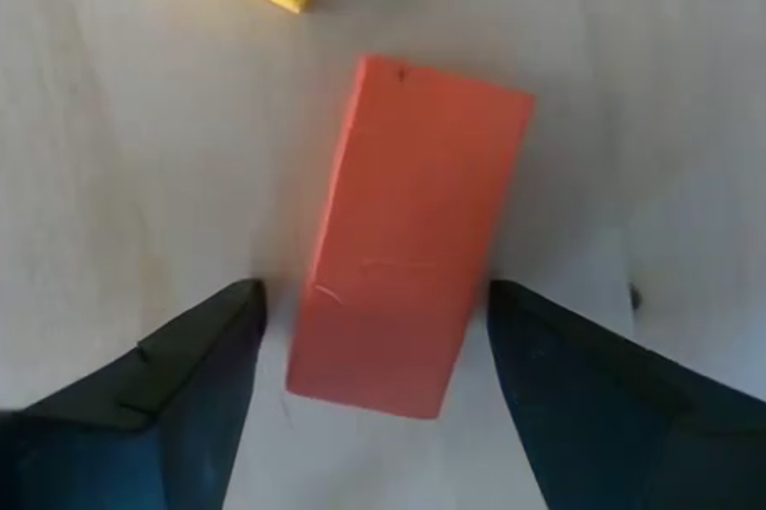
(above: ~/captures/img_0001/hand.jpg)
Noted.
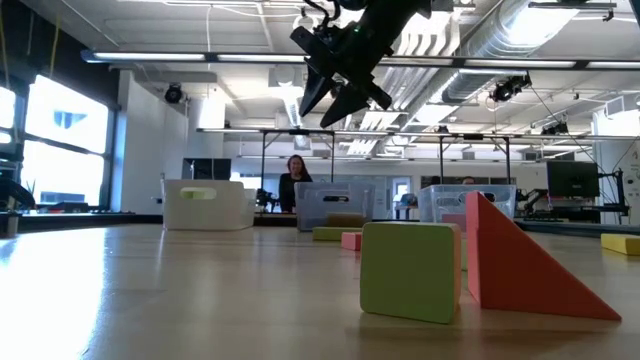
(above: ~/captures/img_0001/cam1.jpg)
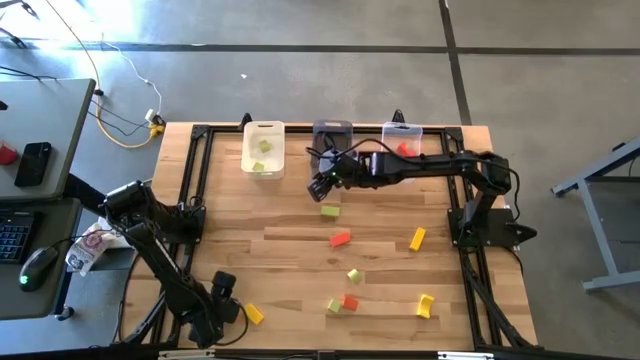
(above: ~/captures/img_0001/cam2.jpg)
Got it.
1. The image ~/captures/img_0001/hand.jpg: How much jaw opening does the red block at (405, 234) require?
1.1 inches
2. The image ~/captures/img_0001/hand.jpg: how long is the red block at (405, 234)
2.3 inches
